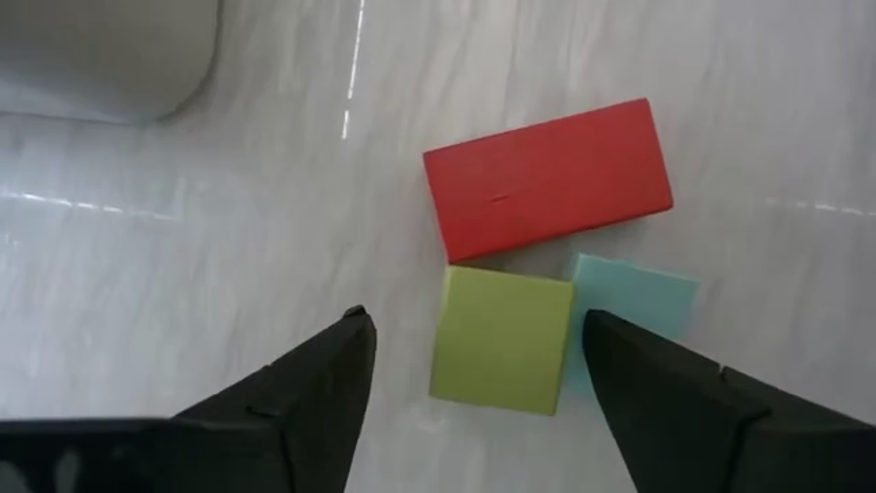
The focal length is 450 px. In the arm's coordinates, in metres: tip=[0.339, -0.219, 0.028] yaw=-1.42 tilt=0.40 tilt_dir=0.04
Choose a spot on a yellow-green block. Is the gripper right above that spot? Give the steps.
Yellow-green block: pixel (500, 337)
Where the gripper would land: (482, 327)
Gap right in the picture ≈ 0.003 m
Gap up in the picture ≈ 0.000 m
Picture right, in the arm's axes = (cos(yaw), sin(yaw)) = (cos(-1.42), sin(-1.42)) = (0.150, -0.989)
Picture up, in the arm's axes = (-sin(yaw), cos(yaw)) = (0.989, 0.150)
Move = gap right × picture right + gap up × picture up = 0.003 × (0.150, -0.989) + 0.000 × (0.989, 0.150) = (0.000, -0.003) m
Target = tip + move = (0.339, -0.219) + (0.000, -0.003) = (0.339, -0.222) m
Distance to move = √(0.000² + (-0.003)²) = 0.003 m
Lined up (within 0.02 m)? 0.003 < 0.02, so yes
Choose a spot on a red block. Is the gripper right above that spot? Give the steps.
Red block: pixel (549, 174)
Where the gripper would land: (482, 327)
Gap right in the picture ≈ 0.018 m
Gap up in the picture ≈ 0.039 m
Picture right, in the arm's axes = (cos(yaw), sin(yaw)) = (cos(-1.42), sin(-1.42)) = (0.150, -0.989)
Picture up, in the arm's axes = (-sin(yaw), cos(yaw)) = (0.989, 0.150)
Move = gap right × picture right + gap up × picture up = 0.018 × (0.150, -0.989) + 0.039 × (0.989, 0.150) = (0.041, -0.012) m
Target = tip + move = (0.339, -0.219) + (0.041, -0.012) = (0.380, -0.231) m
Distance to move = √(0.041² + (-0.012)²) = 0.043 m
Lined up (within 0.02 m)? 0.043 ≥ 0.02, so no
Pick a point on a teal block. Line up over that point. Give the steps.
Teal block: pixel (633, 296)
Where the gripper would land: (482, 327)
Gap right in the picture ≈ 0.039 m
Gap up in the picture ≈ 0.007 m
Picture right, in the arm's axes = (cos(yaw), sin(yaw)) = (cos(-1.42), sin(-1.42)) = (0.150, -0.989)
Picture up, in the arm's axes = (-sin(yaw), cos(yaw)) = (0.989, 0.150)
Move = gap right × picture right + gap up × picture up = 0.039 × (0.150, -0.989) + 0.007 × (0.989, 0.150) = (0.013, -0.038) m
Target = tip + move = (0.339, -0.219) + (0.013, -0.038) = (0.352, -0.257) m
Distance to move = √(0.013² + (-0.038)²) = 0.040 m
Lined up before the move (within 0.02 m)? 0.040 ≥ 0.02, so no
